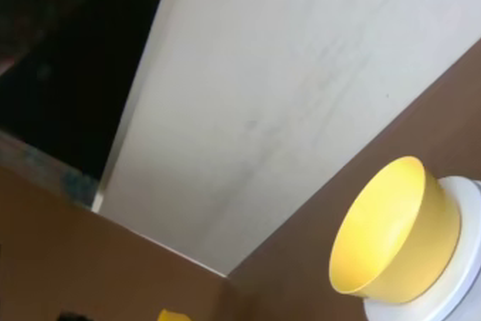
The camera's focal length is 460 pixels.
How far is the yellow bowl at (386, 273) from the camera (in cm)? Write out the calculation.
Real size ≈ 10.1 cm
Edge pixels: (358, 296), (436, 179)
Apparent size = √((436 − 358)² + (296 − 179)²) = 141 px
Distance from the camera = focal length × real size / apparent size = 460 × 10.1 / 141 = 33.0 cm
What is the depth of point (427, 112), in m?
0.599
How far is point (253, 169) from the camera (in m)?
0.873
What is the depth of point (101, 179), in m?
1.035
